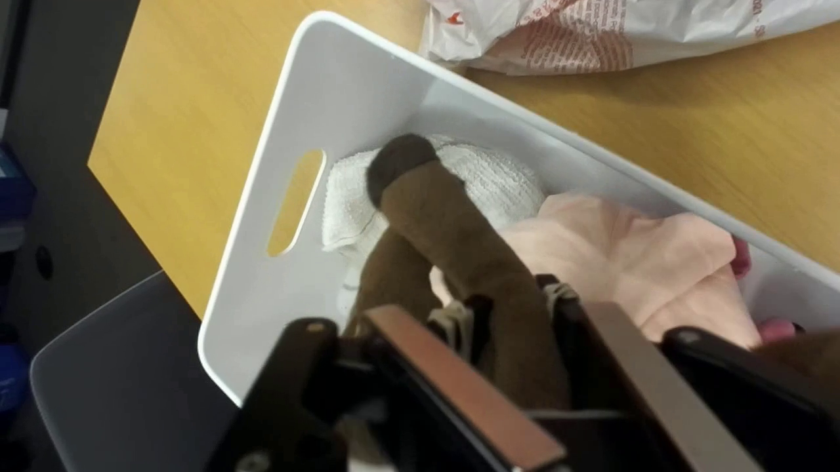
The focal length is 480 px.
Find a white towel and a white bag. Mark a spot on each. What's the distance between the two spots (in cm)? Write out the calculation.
White towel: at (506, 194), depth ≈ 35.4 cm
White bag: at (512, 37), depth ≈ 34.3 cm
Difference across the image ≈ 11.1 cm
Depth difference = 35.4 − 34.3 = 1.1 cm
Straight-line distance = √(difference across the image² + depth difference²) = √(11.1² + 1.1²) = 11.2 cm
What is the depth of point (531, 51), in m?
0.35
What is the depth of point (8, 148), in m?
3.06
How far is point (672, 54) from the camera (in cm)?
30.1
